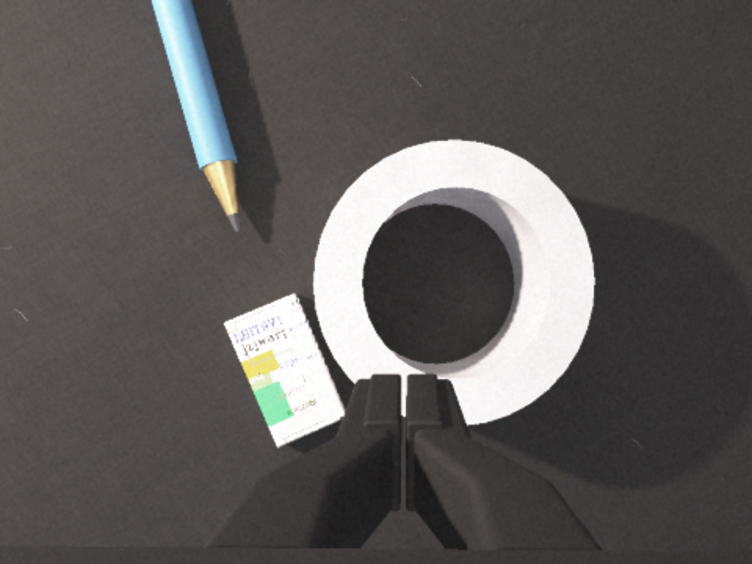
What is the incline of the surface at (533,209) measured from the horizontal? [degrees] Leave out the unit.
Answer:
1
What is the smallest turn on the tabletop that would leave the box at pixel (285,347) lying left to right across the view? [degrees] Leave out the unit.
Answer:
67
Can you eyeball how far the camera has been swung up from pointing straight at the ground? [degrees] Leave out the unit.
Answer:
4
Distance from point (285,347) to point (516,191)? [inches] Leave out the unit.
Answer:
5
